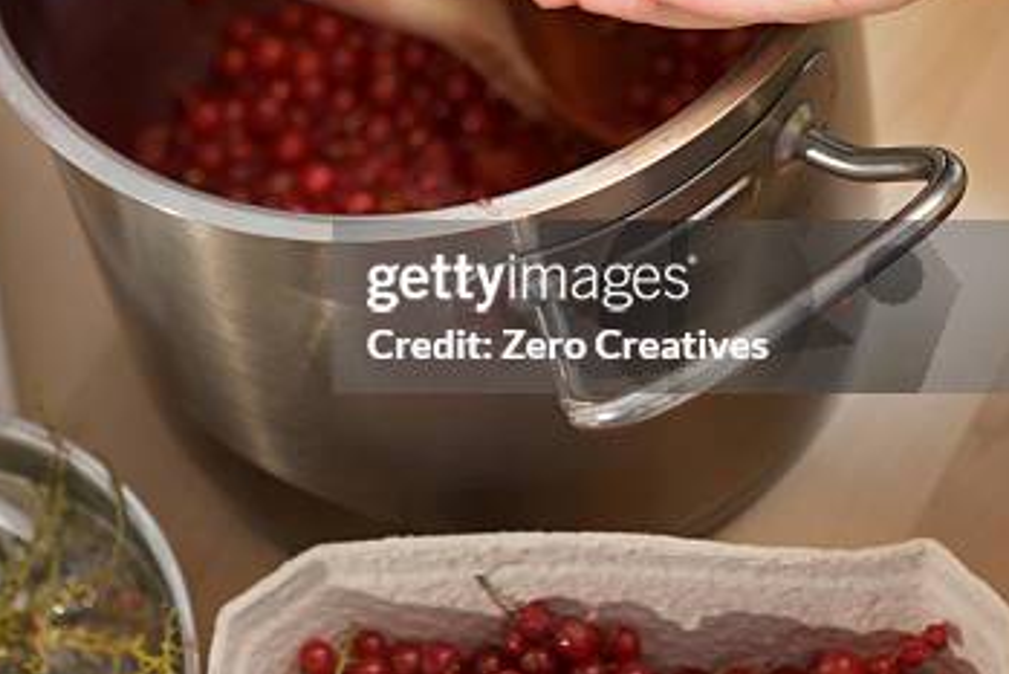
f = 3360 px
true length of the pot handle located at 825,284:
11.5cm
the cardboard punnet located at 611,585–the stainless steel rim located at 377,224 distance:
13.7cm
